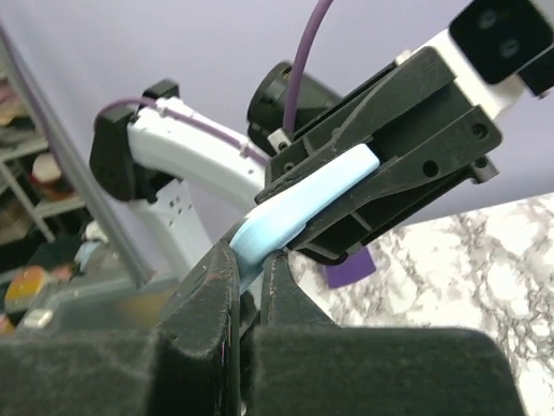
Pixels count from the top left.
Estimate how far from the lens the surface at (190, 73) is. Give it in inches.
27.1

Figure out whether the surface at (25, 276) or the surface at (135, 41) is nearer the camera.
surface at (135, 41)

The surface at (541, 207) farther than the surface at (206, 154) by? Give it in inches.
14.0

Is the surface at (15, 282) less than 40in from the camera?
no

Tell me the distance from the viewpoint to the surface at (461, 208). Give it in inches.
31.8

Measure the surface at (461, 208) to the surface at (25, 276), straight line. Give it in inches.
89.8

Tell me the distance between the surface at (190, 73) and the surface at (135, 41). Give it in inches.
3.8

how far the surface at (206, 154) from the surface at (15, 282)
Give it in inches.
92.3

